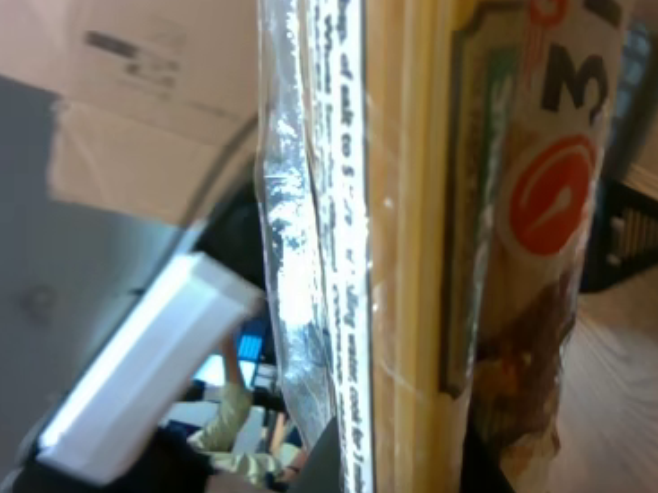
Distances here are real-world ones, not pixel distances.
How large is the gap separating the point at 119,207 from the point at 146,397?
0.51 m

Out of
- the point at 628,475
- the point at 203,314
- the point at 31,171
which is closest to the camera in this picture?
the point at 203,314

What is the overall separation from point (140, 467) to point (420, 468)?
41.4 cm

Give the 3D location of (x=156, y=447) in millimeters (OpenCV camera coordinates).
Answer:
(-124, 147, 450)

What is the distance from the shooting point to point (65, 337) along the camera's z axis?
375.0 centimetres

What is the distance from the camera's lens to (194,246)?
1.137 ft

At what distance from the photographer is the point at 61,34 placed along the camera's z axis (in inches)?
31.77

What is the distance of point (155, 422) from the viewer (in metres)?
0.40

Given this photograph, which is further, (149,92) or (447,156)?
(149,92)

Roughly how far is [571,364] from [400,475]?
0.61 m

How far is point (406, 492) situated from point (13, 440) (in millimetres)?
4426

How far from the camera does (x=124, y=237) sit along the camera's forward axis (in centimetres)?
360.4

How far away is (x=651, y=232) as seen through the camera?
1.064ft

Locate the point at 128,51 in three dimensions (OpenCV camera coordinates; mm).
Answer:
(-264, -262, 814)

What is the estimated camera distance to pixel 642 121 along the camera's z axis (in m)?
0.59

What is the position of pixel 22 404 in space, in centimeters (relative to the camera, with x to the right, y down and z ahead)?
(-183.9, 95.8, 383.3)

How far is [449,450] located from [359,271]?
23 millimetres

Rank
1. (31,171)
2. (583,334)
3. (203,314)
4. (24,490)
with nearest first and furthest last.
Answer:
(203,314), (24,490), (583,334), (31,171)

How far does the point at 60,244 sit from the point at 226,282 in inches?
140.68

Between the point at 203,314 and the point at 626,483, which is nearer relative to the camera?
the point at 203,314

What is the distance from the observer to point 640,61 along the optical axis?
556 millimetres

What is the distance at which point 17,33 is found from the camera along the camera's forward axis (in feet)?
2.64
